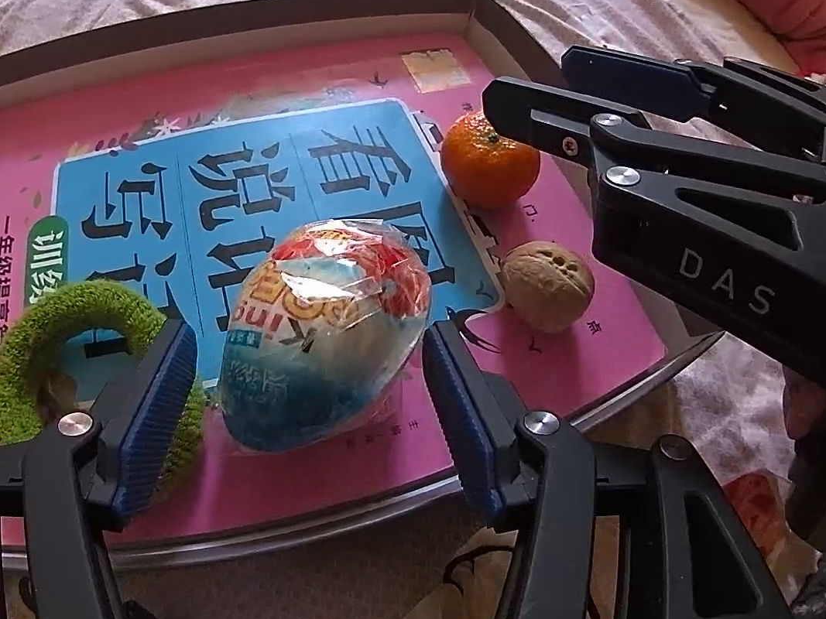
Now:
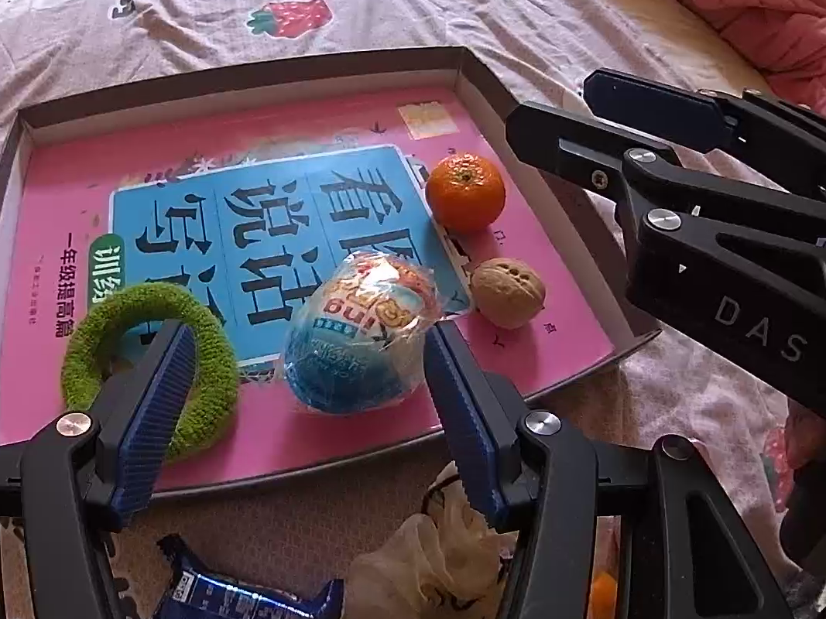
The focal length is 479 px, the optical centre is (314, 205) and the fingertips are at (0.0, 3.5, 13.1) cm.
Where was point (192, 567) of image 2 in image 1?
out of view
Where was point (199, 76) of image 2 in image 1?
[162, 21]
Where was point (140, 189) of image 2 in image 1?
[90, 160]
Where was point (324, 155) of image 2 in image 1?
[313, 111]
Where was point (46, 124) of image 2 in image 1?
out of view
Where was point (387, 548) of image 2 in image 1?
out of view
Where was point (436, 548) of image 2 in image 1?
out of view
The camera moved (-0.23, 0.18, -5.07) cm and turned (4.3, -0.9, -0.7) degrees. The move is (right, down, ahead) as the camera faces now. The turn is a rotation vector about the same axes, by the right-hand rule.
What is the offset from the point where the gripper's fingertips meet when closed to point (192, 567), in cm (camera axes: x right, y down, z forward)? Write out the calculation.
In image 1: out of view, so can't triangulate
Depth ~ 12.3 cm
Right of the camera ~ -4.1 cm
Down from the camera ~ 12.1 cm
Offset = (right, down, depth) - fingertips = (-4.1, 12.1, 12.3) - (0.0, 3.5, 13.1) = (-4.1, 8.6, -0.8) cm
Is that point where the fingertips would close? no
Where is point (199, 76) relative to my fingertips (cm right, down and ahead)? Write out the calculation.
In image 1: (162, 21)
Lens distortion: too large to triangulate
Depth ~ 27.9 cm
Right of the camera ~ -7.0 cm
Down from the camera ~ -7.9 cm
Offset = (right, down, depth) - fingertips = (-7.0, -7.9, 27.9) - (0.0, 3.5, 13.1) = (-7.0, -11.4, 14.8) cm
Is that point where the fingertips would close? no
